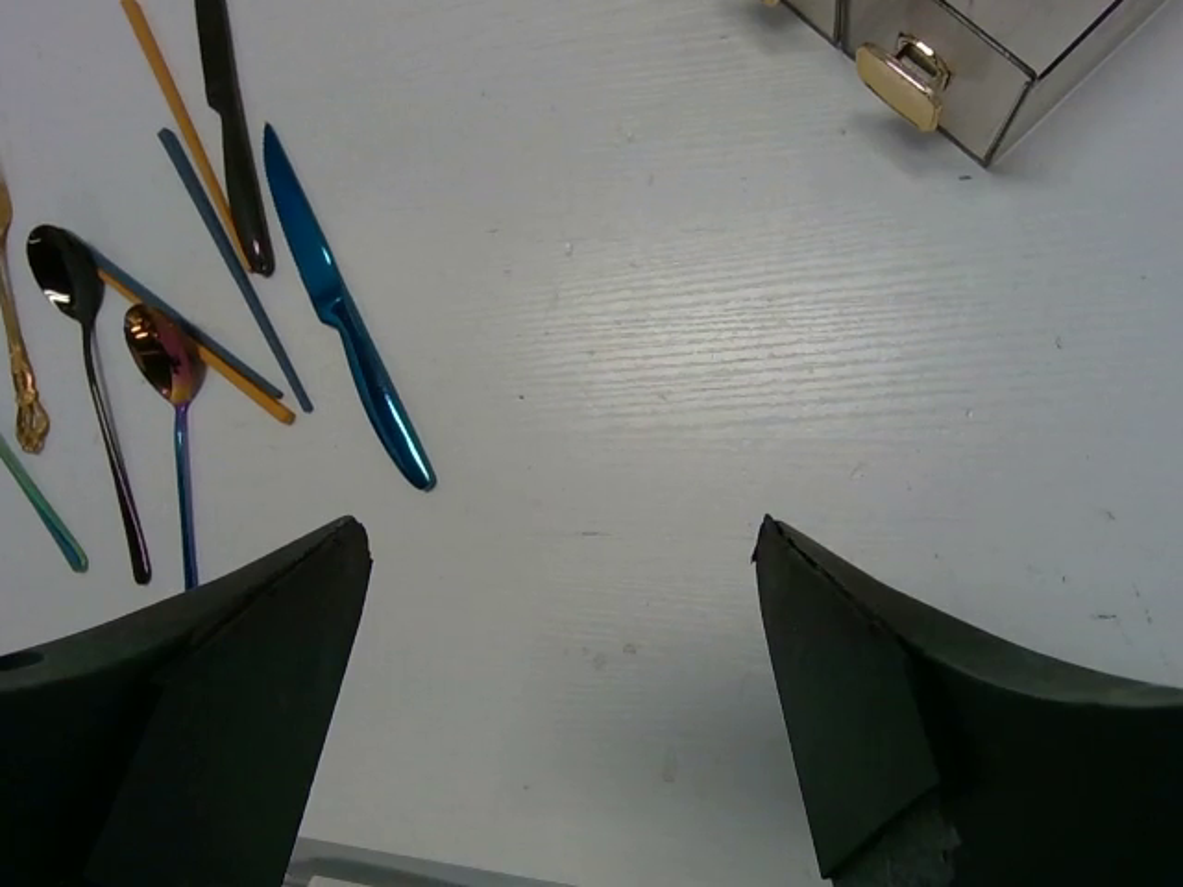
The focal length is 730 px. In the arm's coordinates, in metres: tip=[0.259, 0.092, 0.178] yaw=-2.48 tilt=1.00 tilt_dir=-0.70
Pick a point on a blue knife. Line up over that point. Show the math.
Blue knife: at (335, 305)
Spot straight below the gripper: (698, 523)
Offset right in the image ≈ -0.181 m
Offset up in the image ≈ 0.106 m
Image right, in the arm's axes = (cos(yaw), sin(yaw)) = (cos(-2.48), sin(-2.48)) = (-0.789, -0.614)
Image up, in the arm's axes = (-sin(yaw), cos(yaw)) = (0.614, -0.789)
Move = offset right × image right + offset up × image up = -0.181 × (-0.789, -0.614) + 0.106 × (0.614, -0.789) = (0.208, 0.027) m
Target = tip + move = (0.259, 0.092) + (0.208, 0.027) = (0.467, 0.119) m
Distance to move = √(0.208² + 0.027²) = 0.210 m
Lined up before moving (within 0.02 m)? 0.210 ≥ 0.02, so no
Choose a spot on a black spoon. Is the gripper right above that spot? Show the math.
Black spoon: at (60, 257)
Spot straight below the gripper: (698, 523)
Offset right in the image ≈ -0.350 m
Offset up in the image ≈ 0.142 m
Image right, in the arm's axes = (cos(yaw), sin(yaw)) = (cos(-2.48), sin(-2.48)) = (-0.789, -0.614)
Image up, in the arm's axes = (-sin(yaw), cos(yaw)) = (0.614, -0.789)
Move = offset right × image right + offset up × image up = -0.350 × (-0.789, -0.614) + 0.142 × (0.614, -0.789) = (0.363, 0.103) m
Target = tip + move = (0.259, 0.092) + (0.363, 0.103) = (0.622, 0.195) m
Distance to move = √(0.363² + 0.103²) = 0.377 m
Lined up (within 0.02 m)? 0.377 ≥ 0.02, so no
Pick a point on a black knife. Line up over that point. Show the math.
Black knife: at (224, 97)
Spot straight below the gripper: (698, 523)
Offset right in the image ≈ -0.253 m
Offset up in the image ≈ 0.226 m
Image right, in the arm's axes = (cos(yaw), sin(yaw)) = (cos(-2.48), sin(-2.48)) = (-0.789, -0.614)
Image up, in the arm's axes = (-sin(yaw), cos(yaw)) = (0.614, -0.789)
Move = offset right × image right + offset up × image up = -0.253 × (-0.789, -0.614) + 0.226 × (0.614, -0.789) = (0.338, -0.023) m
Target = tip + move = (0.259, 0.092) + (0.338, -0.023) = (0.597, 0.069) m
Distance to move = √(0.338² + (-0.023)²) = 0.339 m
Lined up before moving (within 0.02 m)? 0.339 ≥ 0.02, so no
